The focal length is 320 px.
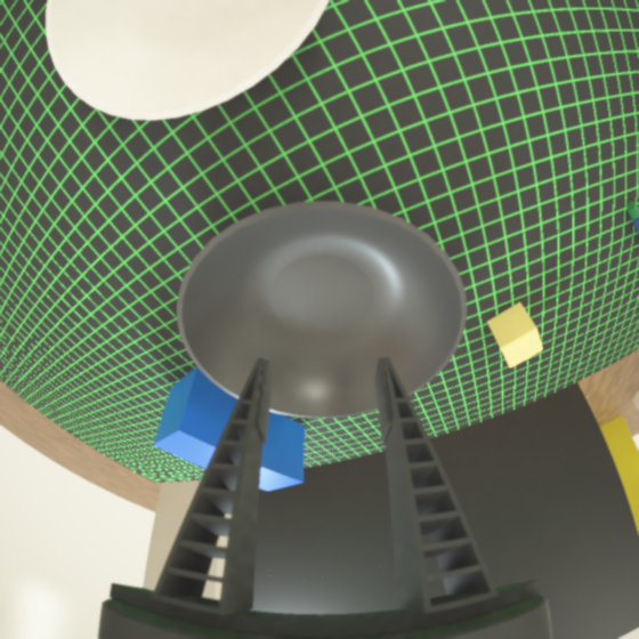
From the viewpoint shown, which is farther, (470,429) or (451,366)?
(470,429)

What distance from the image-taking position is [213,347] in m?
0.19

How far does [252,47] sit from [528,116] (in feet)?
0.47

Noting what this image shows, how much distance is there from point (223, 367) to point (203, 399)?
5.8 centimetres

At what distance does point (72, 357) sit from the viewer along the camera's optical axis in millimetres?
252

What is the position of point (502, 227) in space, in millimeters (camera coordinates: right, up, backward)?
(113, 56, -167)

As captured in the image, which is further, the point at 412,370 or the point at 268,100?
the point at 412,370

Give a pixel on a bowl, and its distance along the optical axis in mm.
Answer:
(321, 306), 204 mm

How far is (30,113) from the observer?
104 millimetres

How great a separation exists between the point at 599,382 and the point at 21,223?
8.398 ft

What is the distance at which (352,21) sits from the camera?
0.317 ft

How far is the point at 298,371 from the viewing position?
230 millimetres

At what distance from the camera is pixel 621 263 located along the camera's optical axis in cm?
17.6

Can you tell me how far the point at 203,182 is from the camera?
15.1 cm

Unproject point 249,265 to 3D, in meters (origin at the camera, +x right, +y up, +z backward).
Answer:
(-0.040, 0.031, -0.177)

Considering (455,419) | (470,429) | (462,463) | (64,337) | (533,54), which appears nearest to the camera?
(533,54)

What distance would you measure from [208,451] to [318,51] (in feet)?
0.90

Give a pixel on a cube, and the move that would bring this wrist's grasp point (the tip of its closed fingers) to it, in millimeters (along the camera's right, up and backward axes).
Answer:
[516,334], offset (137, 12, -51)

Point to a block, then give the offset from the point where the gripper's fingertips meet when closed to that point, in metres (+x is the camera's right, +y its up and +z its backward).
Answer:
[204,423], offset (-0.091, -0.058, -0.086)

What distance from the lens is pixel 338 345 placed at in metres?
0.23
